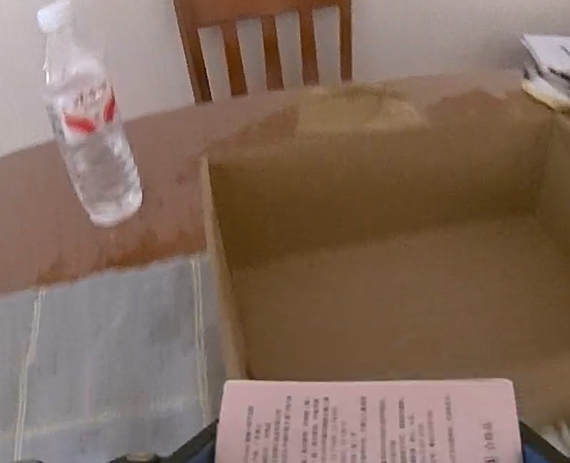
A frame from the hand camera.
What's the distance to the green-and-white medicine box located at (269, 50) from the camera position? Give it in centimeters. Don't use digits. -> green-and-white medicine box not visible
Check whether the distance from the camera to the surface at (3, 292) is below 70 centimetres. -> yes
